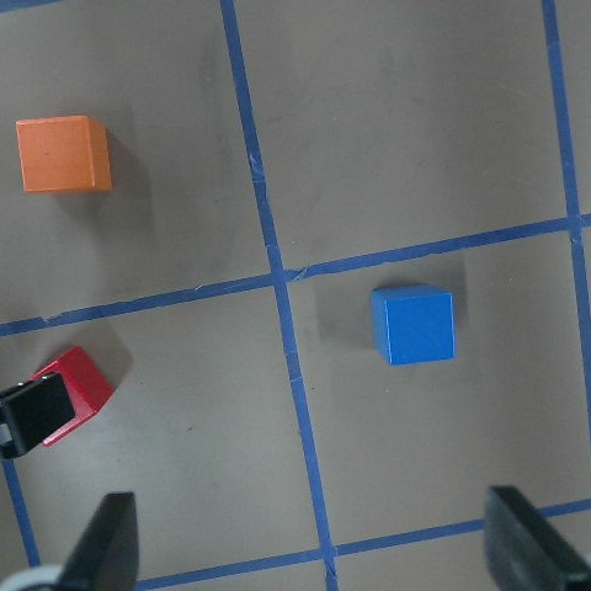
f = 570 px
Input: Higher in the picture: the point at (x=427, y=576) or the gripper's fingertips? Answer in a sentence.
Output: The gripper's fingertips are higher in the picture.
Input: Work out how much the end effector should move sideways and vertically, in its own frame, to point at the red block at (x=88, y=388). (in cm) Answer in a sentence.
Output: Move 14.4 cm to the left and 3.5 cm down.
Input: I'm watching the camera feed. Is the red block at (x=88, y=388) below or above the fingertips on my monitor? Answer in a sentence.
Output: The red block at (x=88, y=388) appears above the fingertips in the picture.
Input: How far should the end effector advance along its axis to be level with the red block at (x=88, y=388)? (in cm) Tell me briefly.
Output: 26.1 cm forward.
